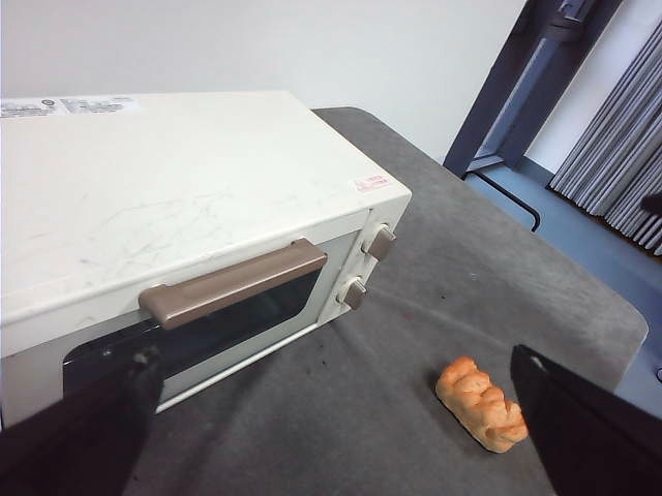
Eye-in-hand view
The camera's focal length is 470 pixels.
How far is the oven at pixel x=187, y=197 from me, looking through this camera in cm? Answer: I'd say 33.4 centimeters.
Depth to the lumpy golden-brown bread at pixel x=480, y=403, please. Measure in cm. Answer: Somewhere near 49.9 centimeters.
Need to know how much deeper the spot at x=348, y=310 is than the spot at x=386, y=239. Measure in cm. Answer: Roughly 10.4 centimeters farther from the camera.
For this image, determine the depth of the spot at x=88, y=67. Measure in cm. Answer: Around 65.3 centimeters.
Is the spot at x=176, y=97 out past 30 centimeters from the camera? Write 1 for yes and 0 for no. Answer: 1
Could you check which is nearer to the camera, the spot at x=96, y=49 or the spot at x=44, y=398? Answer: That would be the spot at x=44, y=398.
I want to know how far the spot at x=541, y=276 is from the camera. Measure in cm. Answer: 83.8 centimeters from the camera.
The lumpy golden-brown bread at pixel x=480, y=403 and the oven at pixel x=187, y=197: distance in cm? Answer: My estimate is 36.6 centimeters.
